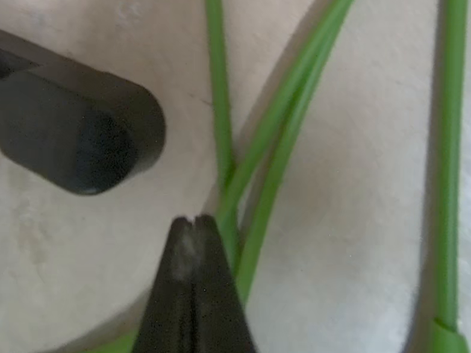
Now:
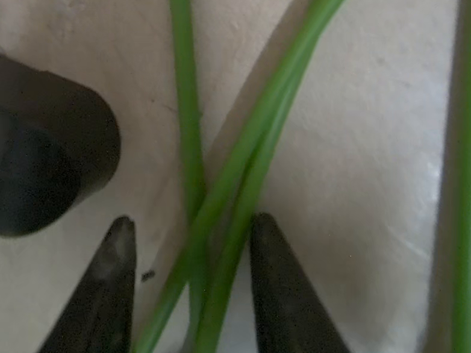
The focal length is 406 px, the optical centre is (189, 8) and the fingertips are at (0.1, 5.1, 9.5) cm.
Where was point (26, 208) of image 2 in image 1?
[95, 174]
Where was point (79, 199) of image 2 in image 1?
[134, 171]
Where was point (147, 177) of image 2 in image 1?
[187, 160]
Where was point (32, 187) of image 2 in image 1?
[100, 158]
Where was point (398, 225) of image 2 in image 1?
[392, 198]
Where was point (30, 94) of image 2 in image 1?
[99, 86]
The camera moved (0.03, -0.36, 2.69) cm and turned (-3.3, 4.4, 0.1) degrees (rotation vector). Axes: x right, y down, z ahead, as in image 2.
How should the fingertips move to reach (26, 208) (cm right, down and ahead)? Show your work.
Same point in image 1: (95, 174)
Lens distortion: small
Corrected for the turn = (95, 174) rotated by (3.3, -4.4, -0.1) degrees = (64, 151)
Shift in y = 151 - 208 = -57 px
Pixels from centre = 151 - 8 = 143 px
Depth = (focal length * move down - pixels from centre * move ahead) / shift = (406 * (-0.36) - 143 * 2.69) / (-57) = (-146.16 - 384.67) / (-57) = -530.83 / (-57) = 9.3 cm
Right of the camera: about -3.8 cm
Down from the camera: about 4.3 cm
Offset = (right, down, depth) - fingertips = (-3.8, 4.3, 9.3) - (0.1, 5.1, 9.5) = (-3.9, -0.8, -0.2) cm
Is that point where the fingertips would close? maybe
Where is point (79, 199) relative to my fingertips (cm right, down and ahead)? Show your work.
Same point in image 1: (134, 171)
Lens distortion: small
Corrected for the turn = (134, 171) rotated by (3.3, -4.4, -0.1) degrees = (104, 147)
Shift in y = 147 - 199 = -52 px
Pixels from centre = 147 - 8 = 139 px
Depth = (focal length * move down - pixels from centre * move ahead) / shift = (406 * (-0.36) - 139 * 2.69) / (-52) = (-146.16 - 373.91) / (-52) = -520.07 / (-52) = 10.0 cm
Right of the camera: about -2.7 cm
Down from the camera: about 4.4 cm
Offset = (right, down, depth) - fingertips = (-2.7, 4.4, 10.0) - (0.1, 5.1, 9.5) = (-2.8, -0.7, 0.5) cm
Is that point where the fingertips would close? maybe
